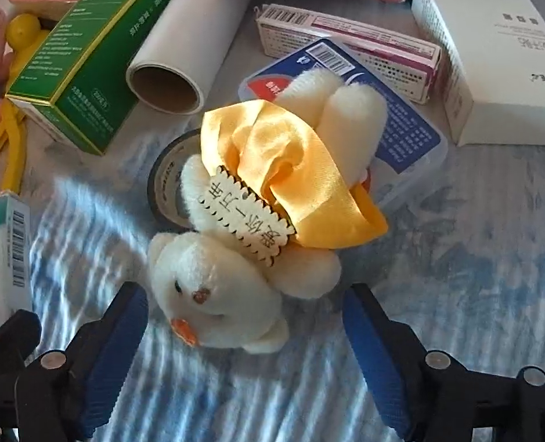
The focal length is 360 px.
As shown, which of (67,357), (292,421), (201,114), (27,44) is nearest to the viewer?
(67,357)

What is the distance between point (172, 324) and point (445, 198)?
121 millimetres

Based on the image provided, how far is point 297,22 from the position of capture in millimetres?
159

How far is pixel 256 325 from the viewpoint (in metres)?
0.11

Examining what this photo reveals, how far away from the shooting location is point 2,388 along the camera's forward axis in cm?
6.2

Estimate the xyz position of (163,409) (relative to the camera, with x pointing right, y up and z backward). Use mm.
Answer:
(-43, -79, -129)

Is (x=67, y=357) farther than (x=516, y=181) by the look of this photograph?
No

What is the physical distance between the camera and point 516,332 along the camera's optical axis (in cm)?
11.8

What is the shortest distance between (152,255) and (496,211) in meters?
0.14

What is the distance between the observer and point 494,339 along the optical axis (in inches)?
4.68

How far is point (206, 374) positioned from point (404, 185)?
0.343ft

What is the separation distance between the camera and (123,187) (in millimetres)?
171

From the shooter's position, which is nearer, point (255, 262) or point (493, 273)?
point (255, 262)

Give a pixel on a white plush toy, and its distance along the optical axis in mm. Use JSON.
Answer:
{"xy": [216, 296], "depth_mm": 104}

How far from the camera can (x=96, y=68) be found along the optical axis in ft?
0.50

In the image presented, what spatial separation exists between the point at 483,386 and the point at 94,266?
16.3 cm

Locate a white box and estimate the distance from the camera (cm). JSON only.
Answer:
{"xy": [501, 59], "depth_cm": 12.8}

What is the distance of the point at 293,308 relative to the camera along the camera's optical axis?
13.8cm

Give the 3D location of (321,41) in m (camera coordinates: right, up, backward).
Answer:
(0.024, 0.080, -0.147)
